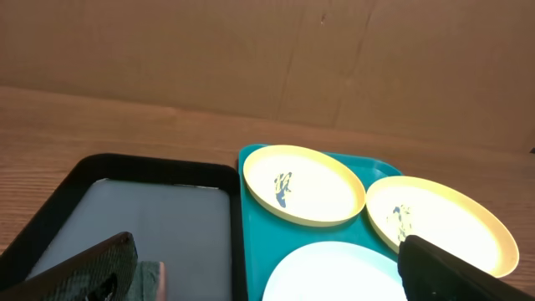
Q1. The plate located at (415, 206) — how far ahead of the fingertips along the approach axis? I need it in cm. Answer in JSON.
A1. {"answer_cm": 27.1}

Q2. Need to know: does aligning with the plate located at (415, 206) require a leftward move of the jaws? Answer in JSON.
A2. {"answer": false}

